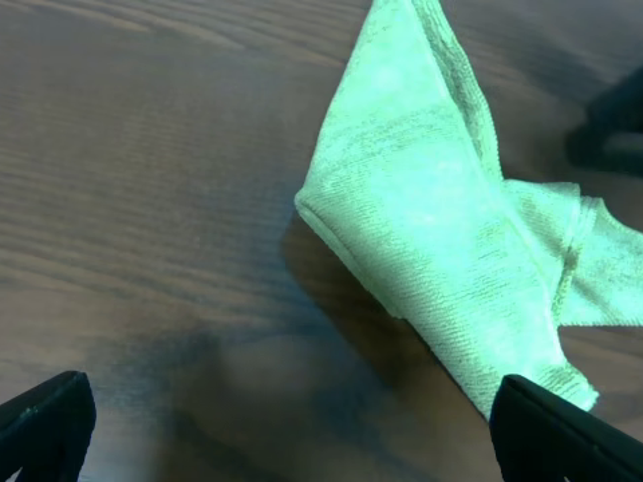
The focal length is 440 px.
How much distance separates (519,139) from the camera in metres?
0.293

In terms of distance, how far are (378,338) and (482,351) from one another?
0.046m

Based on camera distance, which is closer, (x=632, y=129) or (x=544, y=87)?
(x=632, y=129)

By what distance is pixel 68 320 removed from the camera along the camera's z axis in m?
0.182

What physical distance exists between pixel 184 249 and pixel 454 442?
0.496 ft

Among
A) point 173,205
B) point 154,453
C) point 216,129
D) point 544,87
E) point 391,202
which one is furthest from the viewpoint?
point 544,87

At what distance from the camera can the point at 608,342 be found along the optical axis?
234 mm

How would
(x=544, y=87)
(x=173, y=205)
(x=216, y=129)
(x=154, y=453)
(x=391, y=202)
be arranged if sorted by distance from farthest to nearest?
(x=544, y=87) > (x=216, y=129) > (x=173, y=205) > (x=391, y=202) > (x=154, y=453)

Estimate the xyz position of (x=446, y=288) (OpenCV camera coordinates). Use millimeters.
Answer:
(52, 20, 185)

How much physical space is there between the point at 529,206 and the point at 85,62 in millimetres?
276

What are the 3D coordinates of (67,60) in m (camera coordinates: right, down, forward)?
(-0.154, -0.109, 0.250)

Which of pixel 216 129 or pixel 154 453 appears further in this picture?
pixel 216 129

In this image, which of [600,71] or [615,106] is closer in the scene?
[615,106]

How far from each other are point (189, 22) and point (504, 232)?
9.42 inches

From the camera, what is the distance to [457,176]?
210mm

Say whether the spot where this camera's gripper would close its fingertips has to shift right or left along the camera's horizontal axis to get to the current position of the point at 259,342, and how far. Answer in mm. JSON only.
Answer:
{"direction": "left", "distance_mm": 20}

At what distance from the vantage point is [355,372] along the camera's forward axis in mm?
198

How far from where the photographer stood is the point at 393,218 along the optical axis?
19.3 cm

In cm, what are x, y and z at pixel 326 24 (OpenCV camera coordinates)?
(0.3, -15.5, 31.2)

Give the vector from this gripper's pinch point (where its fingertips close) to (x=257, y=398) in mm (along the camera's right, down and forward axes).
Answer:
(-19, 33, 89)

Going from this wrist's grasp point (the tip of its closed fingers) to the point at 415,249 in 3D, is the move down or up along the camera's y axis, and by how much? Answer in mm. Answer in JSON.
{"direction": "up", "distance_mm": 30}

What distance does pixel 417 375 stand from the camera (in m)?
0.204

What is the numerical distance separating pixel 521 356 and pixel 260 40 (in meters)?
0.245

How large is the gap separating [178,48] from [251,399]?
22.0cm

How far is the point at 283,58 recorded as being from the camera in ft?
0.941

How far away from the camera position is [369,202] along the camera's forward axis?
196 millimetres

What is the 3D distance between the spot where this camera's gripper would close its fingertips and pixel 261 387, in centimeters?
9.8
